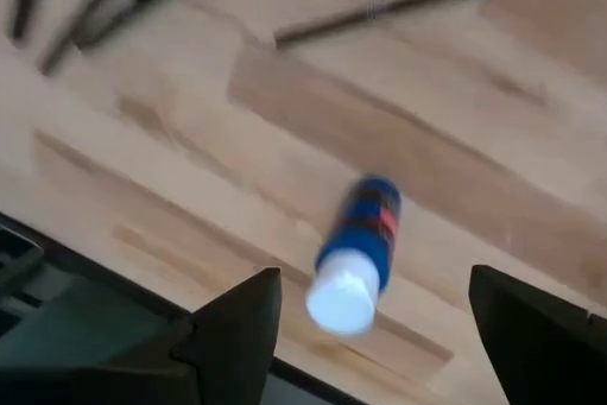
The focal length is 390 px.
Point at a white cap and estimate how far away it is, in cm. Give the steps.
Position in the image: (342, 295)
Opposite edges: (333, 333), (354, 249)
Size in the image = √((354 − 333)² + (333 − 249)²) = 87 px
Physical size ≈ 3.5 cm
Depth = focal length × physical size ÷ size in the image = 390 × 3.5 ÷ 87 = 15.7 cm
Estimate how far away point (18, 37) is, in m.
0.242
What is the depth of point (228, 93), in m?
0.227
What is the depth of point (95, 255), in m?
0.323
